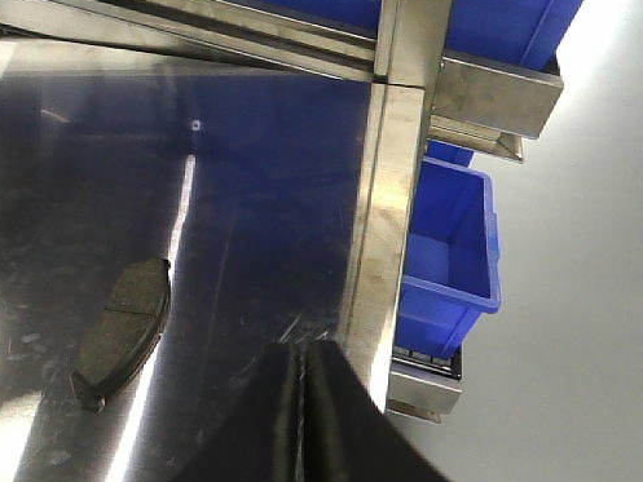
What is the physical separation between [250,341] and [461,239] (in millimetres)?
1016

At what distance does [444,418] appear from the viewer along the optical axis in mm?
1289

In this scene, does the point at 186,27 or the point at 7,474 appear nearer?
the point at 7,474

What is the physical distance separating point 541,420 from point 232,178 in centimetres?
101.9

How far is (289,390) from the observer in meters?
0.097

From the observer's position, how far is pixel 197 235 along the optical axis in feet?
1.542

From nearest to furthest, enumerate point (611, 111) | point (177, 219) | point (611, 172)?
point (177, 219) → point (611, 172) → point (611, 111)

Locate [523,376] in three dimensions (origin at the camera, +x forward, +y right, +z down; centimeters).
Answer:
(138.5, 42.7, 28.8)

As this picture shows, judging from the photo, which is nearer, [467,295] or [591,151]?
[467,295]

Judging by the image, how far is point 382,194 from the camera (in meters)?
0.524

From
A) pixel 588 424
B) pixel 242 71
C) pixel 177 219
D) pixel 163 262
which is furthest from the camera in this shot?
pixel 588 424

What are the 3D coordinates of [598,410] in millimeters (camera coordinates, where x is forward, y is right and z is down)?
(1335, 560, 344)

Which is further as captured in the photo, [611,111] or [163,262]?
[611,111]

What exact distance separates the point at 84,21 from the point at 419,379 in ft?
2.577

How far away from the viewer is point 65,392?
36.2 cm

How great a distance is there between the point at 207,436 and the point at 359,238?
19.3cm

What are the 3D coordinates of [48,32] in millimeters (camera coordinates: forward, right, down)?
(685, -295, -226)

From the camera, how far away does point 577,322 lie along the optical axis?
4.954 feet

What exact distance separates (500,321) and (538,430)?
0.921ft

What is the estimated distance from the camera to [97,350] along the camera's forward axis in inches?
14.52

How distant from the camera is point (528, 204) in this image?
182.9 centimetres

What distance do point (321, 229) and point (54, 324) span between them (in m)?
0.198

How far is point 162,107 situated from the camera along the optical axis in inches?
23.69
